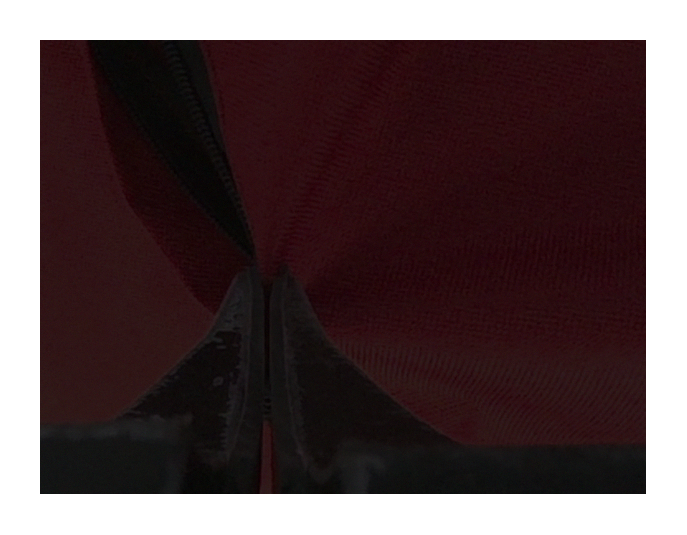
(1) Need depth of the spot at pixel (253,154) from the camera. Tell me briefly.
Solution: It's about 173 millimetres away.
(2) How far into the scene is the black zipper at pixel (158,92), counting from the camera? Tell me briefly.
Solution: Maybe 185 millimetres.
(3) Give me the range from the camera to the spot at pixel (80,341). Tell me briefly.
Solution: Roughly 230 millimetres.
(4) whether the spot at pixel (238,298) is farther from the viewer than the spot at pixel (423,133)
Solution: No
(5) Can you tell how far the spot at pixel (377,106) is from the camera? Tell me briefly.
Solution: It's 172 millimetres away.
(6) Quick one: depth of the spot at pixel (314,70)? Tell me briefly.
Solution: Approximately 169 millimetres.
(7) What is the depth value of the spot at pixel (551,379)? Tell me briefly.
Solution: I'd say 188 millimetres.
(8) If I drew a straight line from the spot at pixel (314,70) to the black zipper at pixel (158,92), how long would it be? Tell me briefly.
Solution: About 46 millimetres apart.
